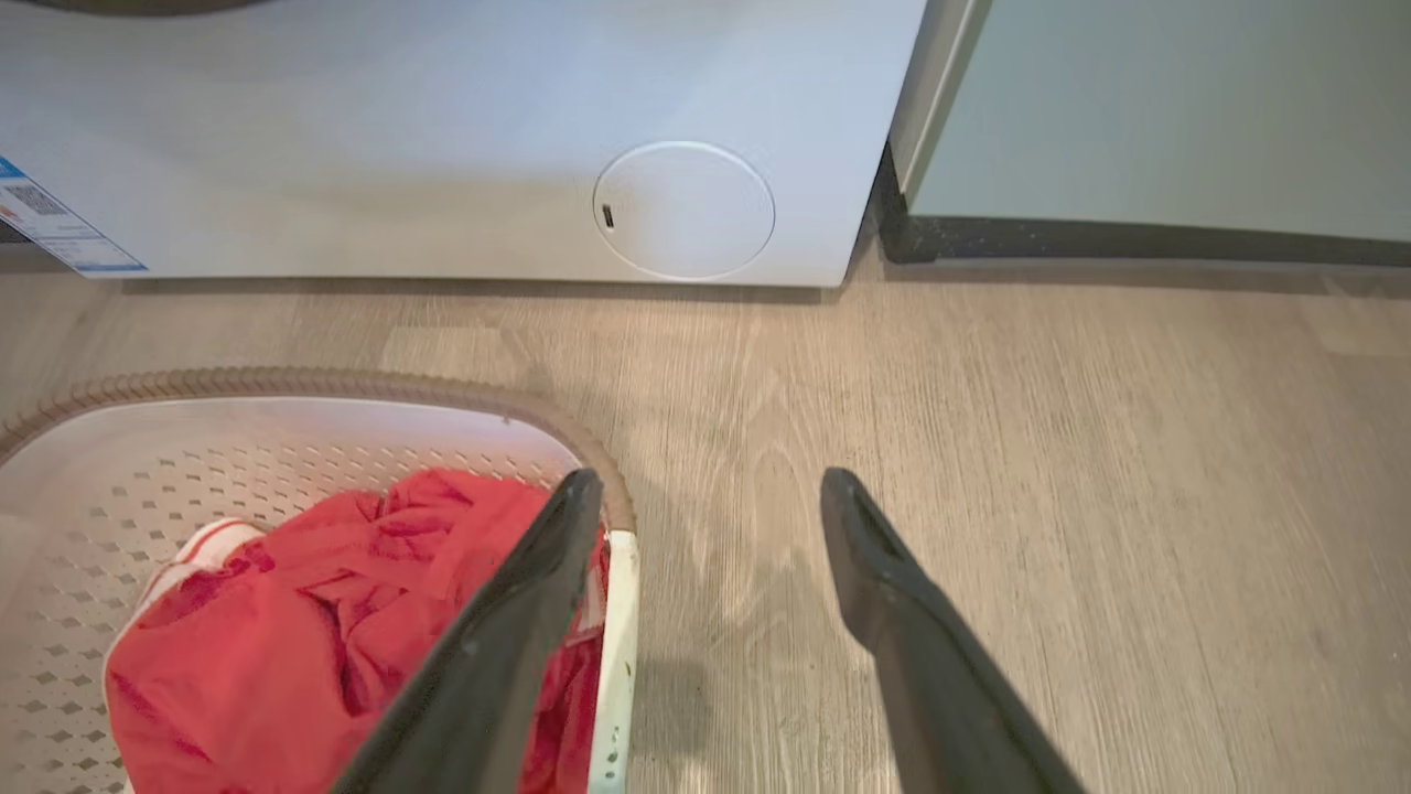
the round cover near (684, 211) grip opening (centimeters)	10.7
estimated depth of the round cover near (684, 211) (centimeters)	32.5
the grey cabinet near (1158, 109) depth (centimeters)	26.7
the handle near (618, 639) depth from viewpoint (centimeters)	16.8
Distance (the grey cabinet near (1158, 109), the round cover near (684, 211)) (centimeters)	25.5
